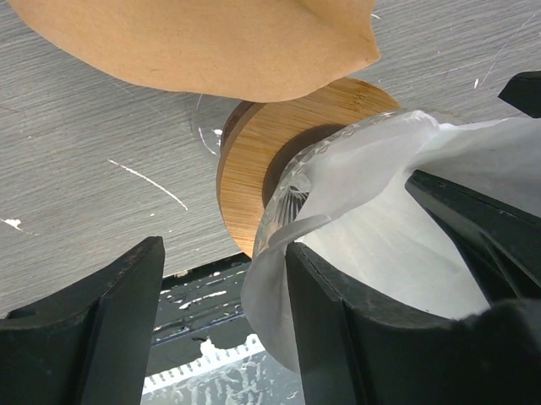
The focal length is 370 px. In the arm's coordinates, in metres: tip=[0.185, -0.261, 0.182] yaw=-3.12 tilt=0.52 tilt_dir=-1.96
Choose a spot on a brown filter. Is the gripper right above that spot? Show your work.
Brown filter: pixel (259, 51)
Going straight down, the gripper lands at: (178, 148)
Gap right in the picture ≈ 0.000 m
Gap up in the picture ≈ 0.074 m
Picture right, in the arm's axes = (cos(yaw), sin(yaw)) = (cos(-3.12), sin(-3.12)) = (-1.000, -0.022)
Picture up, in the arm's axes = (-sin(yaw), cos(yaw)) = (0.022, -1.000)
Move = gap right × picture right + gap up × picture up = 0.000 × (-1.000, -0.022) + 0.074 × (0.022, -1.000) = (0.002, -0.074) m
New position = tip + move = (0.185, -0.261) + (0.002, -0.074) = (0.187, -0.335) m
Distance to move = √(0.002² + (-0.074)²) = 0.074 m
Lined up (within 0.02 m)? 0.074 ≥ 0.02, so no
